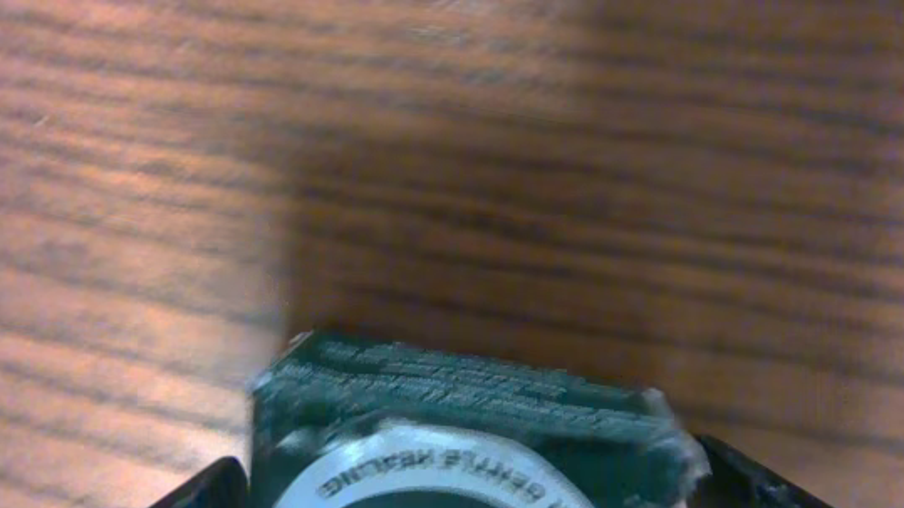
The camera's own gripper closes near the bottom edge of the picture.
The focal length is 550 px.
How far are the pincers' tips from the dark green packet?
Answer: 0.025 m
